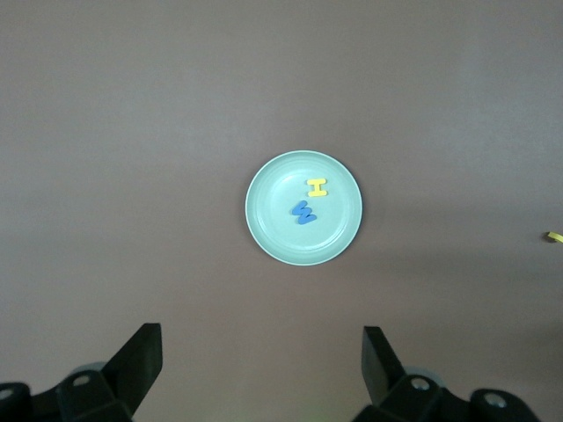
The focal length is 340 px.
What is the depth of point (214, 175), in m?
0.613
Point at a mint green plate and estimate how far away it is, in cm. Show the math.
Position in the image: (278, 188)
Edge pixels: (245, 207), (361, 207)
Size in pixels = 361 - 245 = 116 px
True size ≈ 19.9 cm
Distance from the camera = focal length · true size / size in pixels = 340 · 19.9 / 116 = 58.3 cm
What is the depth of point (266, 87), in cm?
58.3
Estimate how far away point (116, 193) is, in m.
0.632
